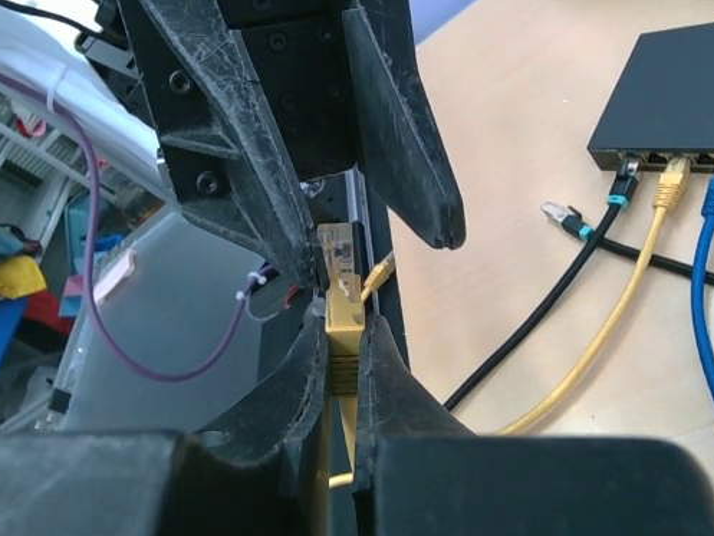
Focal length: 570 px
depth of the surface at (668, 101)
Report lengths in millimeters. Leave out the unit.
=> 338
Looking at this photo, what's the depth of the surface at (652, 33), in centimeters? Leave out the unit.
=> 37.4
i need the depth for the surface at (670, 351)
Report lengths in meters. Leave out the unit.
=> 0.289
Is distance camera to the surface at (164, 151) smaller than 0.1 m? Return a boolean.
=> False
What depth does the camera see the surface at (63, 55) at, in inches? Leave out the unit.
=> 15.5
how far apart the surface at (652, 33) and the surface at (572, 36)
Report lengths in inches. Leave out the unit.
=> 4.1
